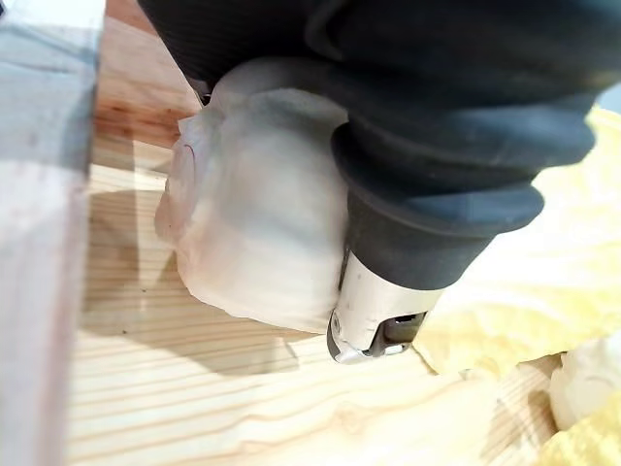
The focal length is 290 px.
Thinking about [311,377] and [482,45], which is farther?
[311,377]

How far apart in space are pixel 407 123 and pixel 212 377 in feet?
0.443

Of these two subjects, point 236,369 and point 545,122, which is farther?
point 236,369

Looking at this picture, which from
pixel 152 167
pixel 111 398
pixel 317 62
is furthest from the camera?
pixel 152 167

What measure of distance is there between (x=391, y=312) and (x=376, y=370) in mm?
128

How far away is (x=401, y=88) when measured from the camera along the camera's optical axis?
54 millimetres

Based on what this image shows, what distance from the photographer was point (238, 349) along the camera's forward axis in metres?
0.146

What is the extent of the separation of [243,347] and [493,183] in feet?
0.429

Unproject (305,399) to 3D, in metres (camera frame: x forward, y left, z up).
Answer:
(0.152, 0.007, -0.082)

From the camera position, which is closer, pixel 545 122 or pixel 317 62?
pixel 545 122

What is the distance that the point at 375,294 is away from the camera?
2.71 inches

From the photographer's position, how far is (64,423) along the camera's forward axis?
11.5 cm

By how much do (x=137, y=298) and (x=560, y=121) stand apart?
0.528ft

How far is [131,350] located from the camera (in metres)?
0.129

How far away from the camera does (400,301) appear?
6.9cm

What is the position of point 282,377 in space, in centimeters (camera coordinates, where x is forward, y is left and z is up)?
(15.1, 1.9, -7.0)

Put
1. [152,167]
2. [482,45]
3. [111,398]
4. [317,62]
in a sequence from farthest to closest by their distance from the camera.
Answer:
[152,167]
[111,398]
[317,62]
[482,45]

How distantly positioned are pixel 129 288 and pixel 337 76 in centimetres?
13.2

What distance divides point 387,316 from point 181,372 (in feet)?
0.354

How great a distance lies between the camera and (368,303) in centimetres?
7.1

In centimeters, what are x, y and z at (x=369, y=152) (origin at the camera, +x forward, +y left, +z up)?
(6.6, -1.1, 2.0)

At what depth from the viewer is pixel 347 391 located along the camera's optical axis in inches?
6.53

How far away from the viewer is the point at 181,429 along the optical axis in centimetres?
12.5
